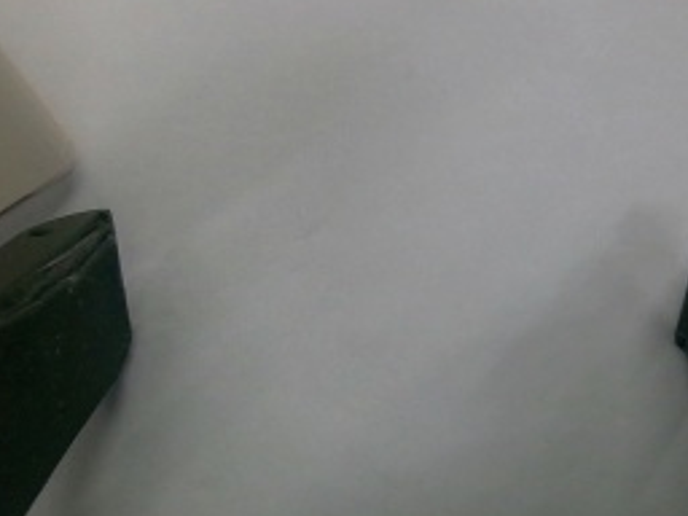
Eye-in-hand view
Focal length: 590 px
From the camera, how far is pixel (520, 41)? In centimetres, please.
12.3 centimetres
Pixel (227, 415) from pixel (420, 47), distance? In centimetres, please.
8.3 centimetres
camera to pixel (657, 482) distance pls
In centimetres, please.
9.0 centimetres
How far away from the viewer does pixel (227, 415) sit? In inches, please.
3.7 inches
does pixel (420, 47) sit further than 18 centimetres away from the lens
No
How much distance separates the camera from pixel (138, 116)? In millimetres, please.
115 millimetres
